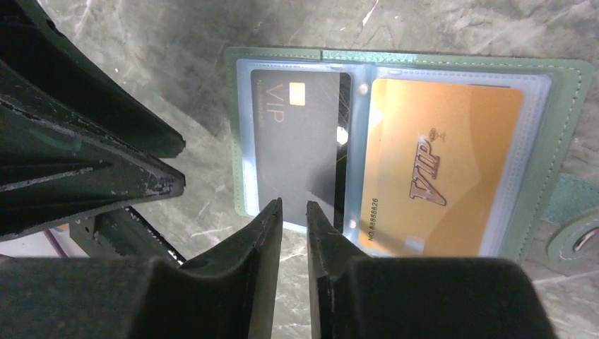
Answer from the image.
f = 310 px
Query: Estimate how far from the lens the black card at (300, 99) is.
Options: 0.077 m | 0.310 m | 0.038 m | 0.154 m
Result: 0.154 m
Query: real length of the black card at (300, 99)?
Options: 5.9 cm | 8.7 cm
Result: 8.7 cm
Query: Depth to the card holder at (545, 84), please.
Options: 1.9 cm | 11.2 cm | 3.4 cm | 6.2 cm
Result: 11.2 cm
